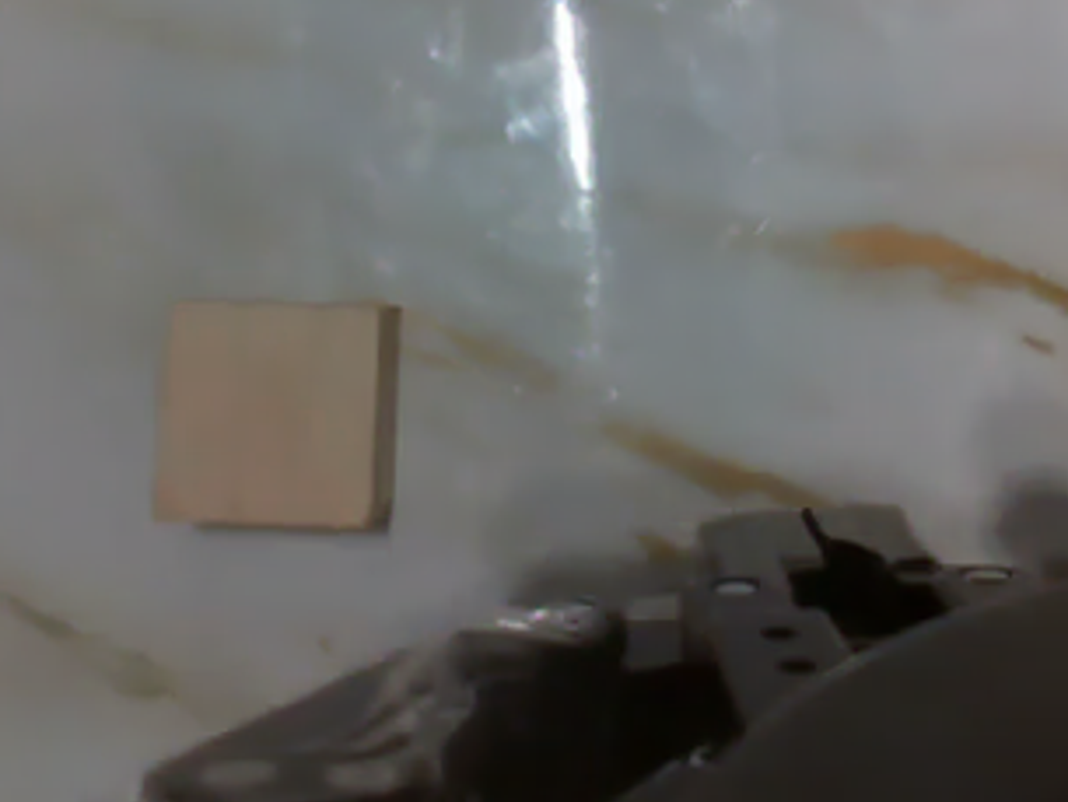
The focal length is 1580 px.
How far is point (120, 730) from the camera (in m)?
0.40
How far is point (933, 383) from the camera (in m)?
0.40
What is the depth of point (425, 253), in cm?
40.3
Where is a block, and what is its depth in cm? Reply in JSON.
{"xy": [278, 397], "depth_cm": 39.4}
